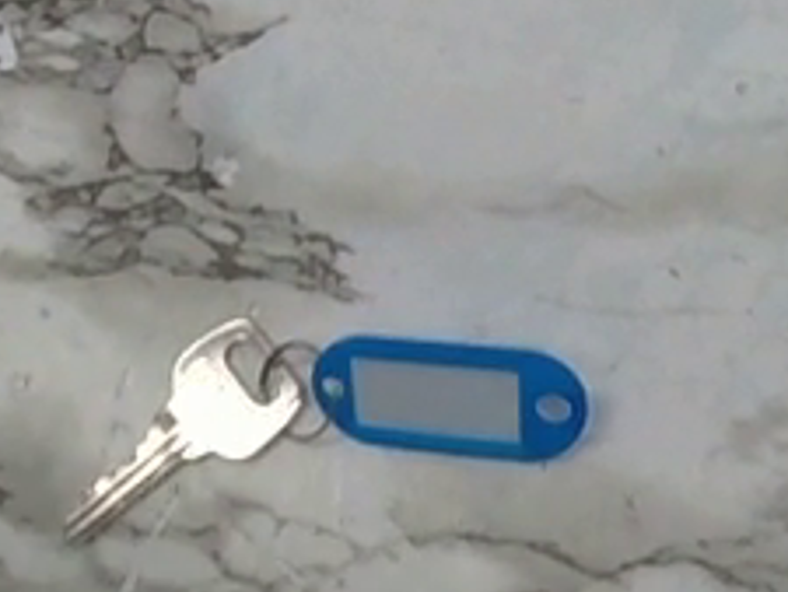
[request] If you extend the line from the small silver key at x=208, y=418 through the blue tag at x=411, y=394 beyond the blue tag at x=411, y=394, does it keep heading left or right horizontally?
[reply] Right
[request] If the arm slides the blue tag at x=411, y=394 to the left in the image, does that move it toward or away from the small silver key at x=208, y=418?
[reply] Toward
